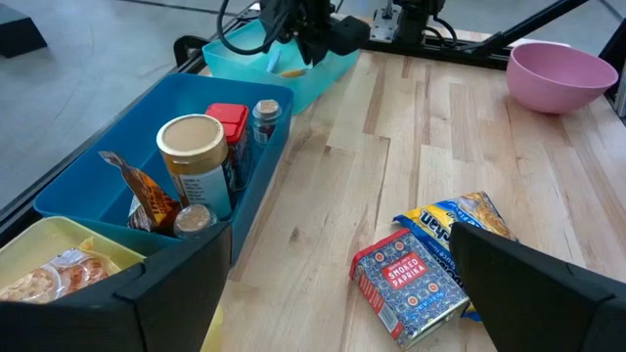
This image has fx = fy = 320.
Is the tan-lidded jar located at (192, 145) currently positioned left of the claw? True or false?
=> true
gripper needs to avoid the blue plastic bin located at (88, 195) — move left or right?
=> right
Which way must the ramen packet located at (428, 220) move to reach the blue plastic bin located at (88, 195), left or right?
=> left
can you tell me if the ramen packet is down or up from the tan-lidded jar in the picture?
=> down
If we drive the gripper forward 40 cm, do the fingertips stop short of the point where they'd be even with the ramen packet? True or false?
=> false
